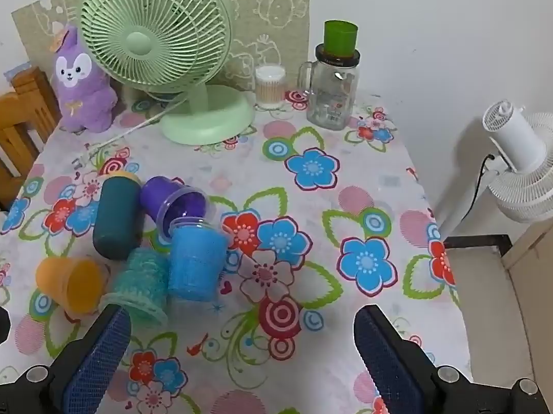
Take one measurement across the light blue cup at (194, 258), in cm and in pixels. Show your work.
Physical size ~ 6.1 cm
Endpoints: (169, 258), (225, 260)
Apparent size = sqrt((225 - 169)**2 + (260 - 258)**2) = 56 px
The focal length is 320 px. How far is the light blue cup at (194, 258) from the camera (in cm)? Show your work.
Distance from the camera = focal length * physical size / apparent size = 320 * 6.1 / 56 = 34.9 cm
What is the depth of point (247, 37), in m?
0.526
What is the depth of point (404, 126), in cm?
67.6
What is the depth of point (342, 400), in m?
0.285
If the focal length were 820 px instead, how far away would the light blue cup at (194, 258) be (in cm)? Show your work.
Distance from the camera = focal length * physical size / apparent size = 820 * 6.1 / 56 = 89.3 cm
